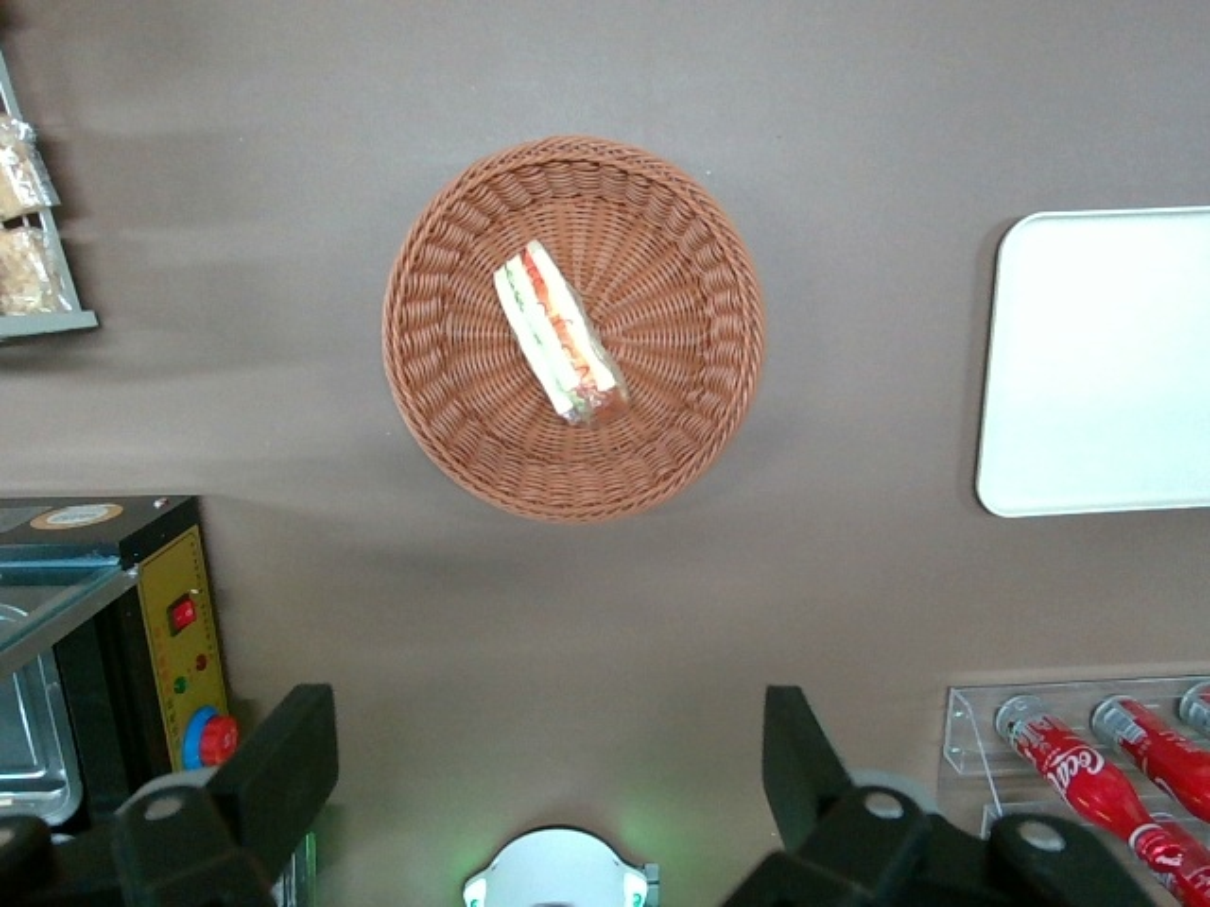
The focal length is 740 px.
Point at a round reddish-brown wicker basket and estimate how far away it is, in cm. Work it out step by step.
Pixel: (454, 416)
Endpoints: (573, 136), (573, 520)
Size in pixels = 520 - 136 = 384 px
Real size ~ 29.3 cm
Distance = focal length * real size / size in pixels = 740 * 29.3 / 384 = 56.5 cm
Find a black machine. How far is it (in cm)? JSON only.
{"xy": [114, 643], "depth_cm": 53.2}
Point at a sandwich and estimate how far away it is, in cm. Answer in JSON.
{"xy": [556, 339], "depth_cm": 51.7}
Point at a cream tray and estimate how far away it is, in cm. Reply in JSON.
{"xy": [1106, 359], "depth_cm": 63.7}
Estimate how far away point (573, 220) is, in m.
0.579
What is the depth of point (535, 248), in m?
0.558
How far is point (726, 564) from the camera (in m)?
0.679
